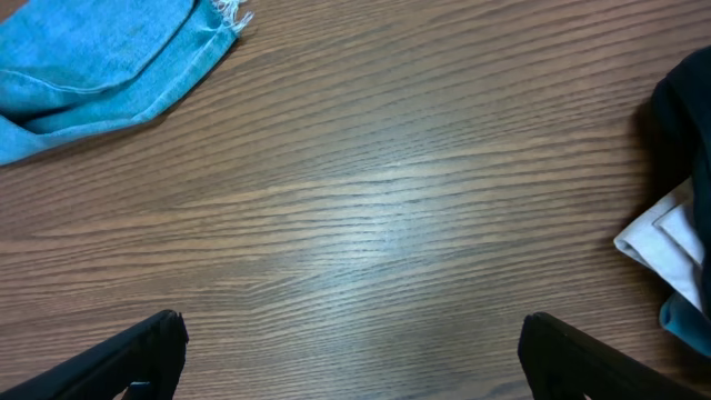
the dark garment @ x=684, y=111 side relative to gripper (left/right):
Right.
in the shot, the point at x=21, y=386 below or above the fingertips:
Below.
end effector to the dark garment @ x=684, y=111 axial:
13 centimeters.
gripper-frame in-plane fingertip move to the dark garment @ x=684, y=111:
Right 18 centimeters, then up 3 centimeters.
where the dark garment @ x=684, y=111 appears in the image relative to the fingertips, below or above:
Above.
